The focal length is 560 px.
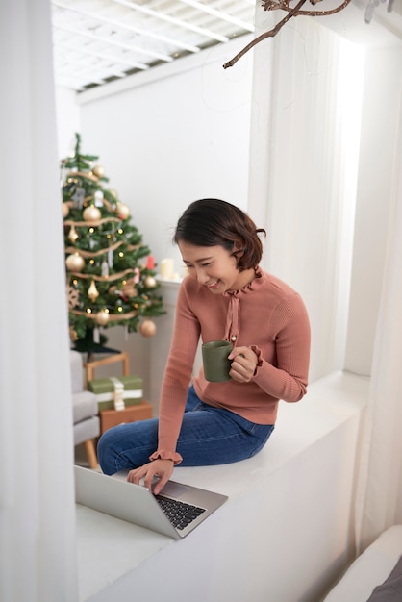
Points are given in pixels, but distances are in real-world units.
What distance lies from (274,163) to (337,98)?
0.52 m

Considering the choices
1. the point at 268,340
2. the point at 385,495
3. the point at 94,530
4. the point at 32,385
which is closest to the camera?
the point at 32,385

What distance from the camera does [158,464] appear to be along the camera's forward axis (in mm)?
1330

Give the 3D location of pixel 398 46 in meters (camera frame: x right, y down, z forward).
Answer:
(0.71, -0.91, 2.02)

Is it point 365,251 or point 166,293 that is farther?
point 166,293

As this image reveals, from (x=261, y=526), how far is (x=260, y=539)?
1.3 inches

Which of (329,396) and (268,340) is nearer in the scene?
(268,340)

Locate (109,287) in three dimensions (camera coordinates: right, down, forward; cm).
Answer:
(-58, -9, 358)

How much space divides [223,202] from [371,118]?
1141 millimetres

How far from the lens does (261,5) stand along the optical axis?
5.03 feet

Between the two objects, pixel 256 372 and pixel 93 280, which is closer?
pixel 256 372

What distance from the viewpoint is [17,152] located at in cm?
69

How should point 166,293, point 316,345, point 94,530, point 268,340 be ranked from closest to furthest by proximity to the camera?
1. point 94,530
2. point 268,340
3. point 316,345
4. point 166,293

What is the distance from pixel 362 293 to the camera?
2273 millimetres

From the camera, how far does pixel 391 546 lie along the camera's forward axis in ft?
5.67

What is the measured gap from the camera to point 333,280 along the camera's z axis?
226 centimetres

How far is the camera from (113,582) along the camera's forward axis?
39.0 inches

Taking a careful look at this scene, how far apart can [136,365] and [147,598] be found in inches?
126

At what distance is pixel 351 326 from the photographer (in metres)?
2.33

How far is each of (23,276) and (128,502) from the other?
62cm

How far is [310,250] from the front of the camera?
2057 mm

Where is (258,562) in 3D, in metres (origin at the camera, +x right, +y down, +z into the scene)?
(0.14, 0.66, 1.42)

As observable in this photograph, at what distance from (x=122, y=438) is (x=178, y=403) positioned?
163 millimetres
